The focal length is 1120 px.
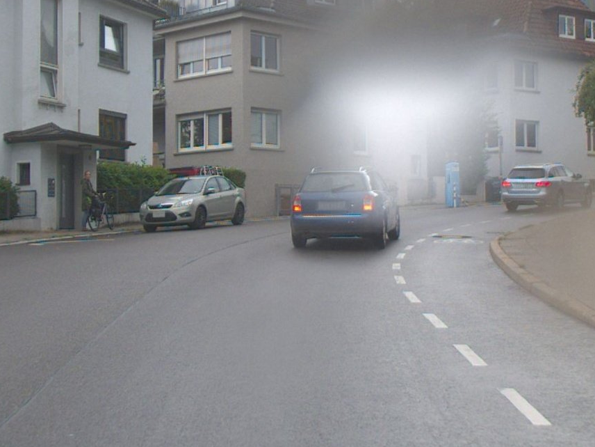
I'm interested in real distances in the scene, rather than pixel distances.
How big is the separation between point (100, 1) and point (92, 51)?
1724 millimetres

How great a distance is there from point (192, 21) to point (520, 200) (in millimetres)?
17897

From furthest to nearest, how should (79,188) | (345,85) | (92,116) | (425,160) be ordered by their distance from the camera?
(425,160) > (345,85) > (92,116) > (79,188)

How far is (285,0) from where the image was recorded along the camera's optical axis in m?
47.2

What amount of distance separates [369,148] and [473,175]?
21.2 feet

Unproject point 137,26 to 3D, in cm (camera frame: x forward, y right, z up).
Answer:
(3895, -561, 657)

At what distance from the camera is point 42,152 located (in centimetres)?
3209

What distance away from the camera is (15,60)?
32.4m

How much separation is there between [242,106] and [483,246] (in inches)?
1010

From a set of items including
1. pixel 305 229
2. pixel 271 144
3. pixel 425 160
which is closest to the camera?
pixel 305 229

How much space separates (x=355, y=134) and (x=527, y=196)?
15.8 meters

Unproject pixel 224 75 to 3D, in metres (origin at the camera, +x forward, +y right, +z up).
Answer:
(45.92, -2.98, 5.79)

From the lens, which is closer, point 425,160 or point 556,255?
point 556,255

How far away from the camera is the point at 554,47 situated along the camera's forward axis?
59325 millimetres

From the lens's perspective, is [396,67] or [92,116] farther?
[396,67]

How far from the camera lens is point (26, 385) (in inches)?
307

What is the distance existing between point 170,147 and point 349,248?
2918 centimetres

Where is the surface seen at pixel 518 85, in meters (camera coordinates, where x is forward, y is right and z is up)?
(58.45, 11.52, 6.83)

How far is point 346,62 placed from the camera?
4961 centimetres

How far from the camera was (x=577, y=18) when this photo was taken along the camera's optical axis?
6188 centimetres

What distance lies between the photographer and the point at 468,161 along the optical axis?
54.3 meters

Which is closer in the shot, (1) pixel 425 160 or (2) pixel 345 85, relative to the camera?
(2) pixel 345 85

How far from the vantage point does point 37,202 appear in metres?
32.1
